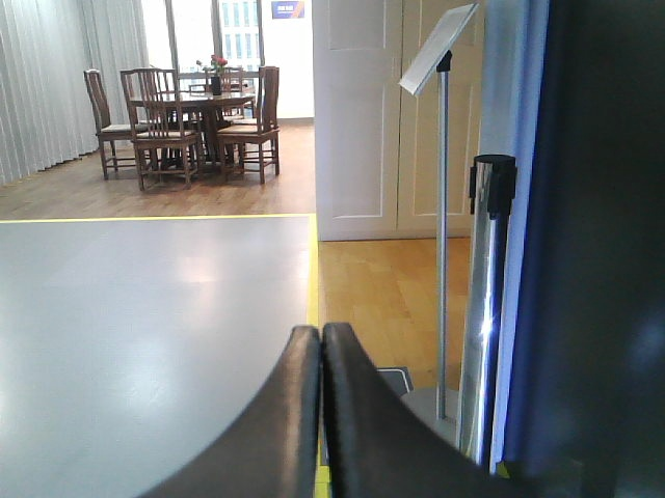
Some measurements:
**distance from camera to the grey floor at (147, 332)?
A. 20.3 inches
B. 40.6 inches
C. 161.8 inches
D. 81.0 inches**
D. 81.0 inches

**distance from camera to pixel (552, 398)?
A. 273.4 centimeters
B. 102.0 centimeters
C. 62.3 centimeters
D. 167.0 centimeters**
B. 102.0 centimeters

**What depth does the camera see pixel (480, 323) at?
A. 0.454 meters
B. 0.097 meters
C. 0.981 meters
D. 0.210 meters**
C. 0.981 meters

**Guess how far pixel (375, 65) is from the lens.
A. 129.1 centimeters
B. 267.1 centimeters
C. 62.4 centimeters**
B. 267.1 centimeters

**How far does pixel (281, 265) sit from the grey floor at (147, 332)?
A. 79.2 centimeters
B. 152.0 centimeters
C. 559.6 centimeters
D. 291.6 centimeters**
A. 79.2 centimeters

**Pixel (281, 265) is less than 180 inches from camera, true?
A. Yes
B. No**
A. Yes

